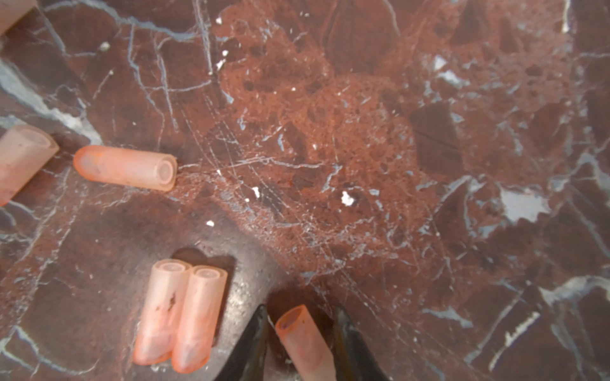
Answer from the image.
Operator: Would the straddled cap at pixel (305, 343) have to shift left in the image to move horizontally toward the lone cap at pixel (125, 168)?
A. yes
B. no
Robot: A.
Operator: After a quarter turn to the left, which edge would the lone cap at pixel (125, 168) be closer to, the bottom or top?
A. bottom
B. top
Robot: A.
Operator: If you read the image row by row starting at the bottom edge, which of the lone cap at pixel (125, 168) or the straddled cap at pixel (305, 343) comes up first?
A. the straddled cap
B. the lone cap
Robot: A.
